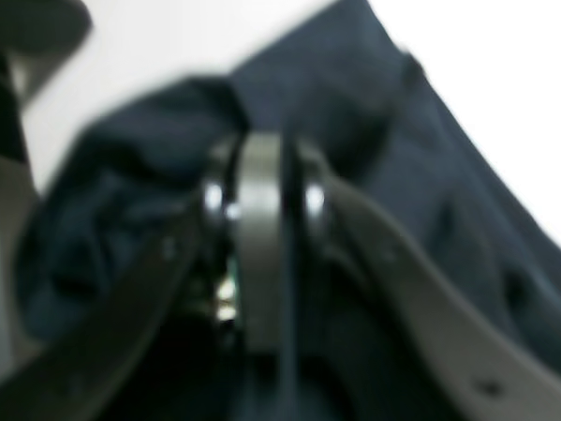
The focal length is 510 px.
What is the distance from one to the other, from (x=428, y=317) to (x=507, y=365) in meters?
0.011

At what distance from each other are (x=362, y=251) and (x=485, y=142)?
0.333 ft

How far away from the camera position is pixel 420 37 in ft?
0.601

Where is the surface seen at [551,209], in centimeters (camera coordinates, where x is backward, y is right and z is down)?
(-15.4, 8.1, 0.0)

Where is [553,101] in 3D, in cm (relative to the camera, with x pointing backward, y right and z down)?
(-15.9, 8.5, -3.4)

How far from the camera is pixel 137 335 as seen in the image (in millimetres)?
67

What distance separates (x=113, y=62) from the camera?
26.3 centimetres

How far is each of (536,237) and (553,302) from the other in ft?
0.070

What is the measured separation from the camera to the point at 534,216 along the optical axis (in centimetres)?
15.4

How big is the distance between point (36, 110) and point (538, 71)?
0.831 ft

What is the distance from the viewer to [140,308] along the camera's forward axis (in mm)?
72

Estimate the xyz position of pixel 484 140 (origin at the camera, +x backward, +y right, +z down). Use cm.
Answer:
(-16.5, 6.6, -2.3)

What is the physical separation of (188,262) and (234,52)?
0.163 m

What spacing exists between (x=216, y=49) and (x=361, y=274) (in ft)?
0.581

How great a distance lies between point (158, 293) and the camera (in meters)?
0.075

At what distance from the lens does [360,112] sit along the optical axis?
0.535ft

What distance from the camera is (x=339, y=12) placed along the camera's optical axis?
7.59 inches

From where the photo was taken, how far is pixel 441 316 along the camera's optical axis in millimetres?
69
